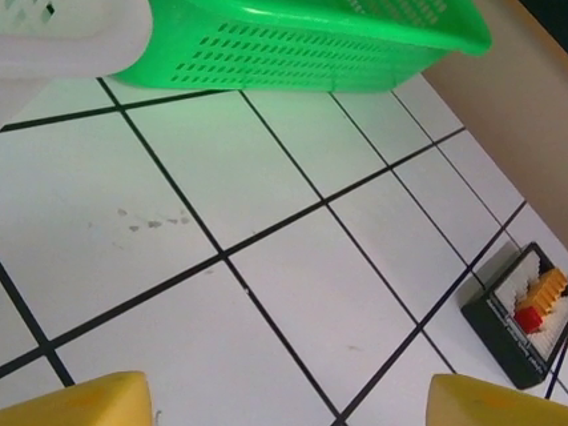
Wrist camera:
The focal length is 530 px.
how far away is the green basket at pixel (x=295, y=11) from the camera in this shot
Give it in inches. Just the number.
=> 9.9
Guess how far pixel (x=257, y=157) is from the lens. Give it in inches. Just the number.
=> 13.1
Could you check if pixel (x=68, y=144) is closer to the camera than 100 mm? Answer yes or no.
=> no
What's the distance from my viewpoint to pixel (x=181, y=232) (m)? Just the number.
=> 0.265
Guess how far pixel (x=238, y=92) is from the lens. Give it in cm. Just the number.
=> 36.0
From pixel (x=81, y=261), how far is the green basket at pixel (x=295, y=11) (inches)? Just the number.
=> 6.0
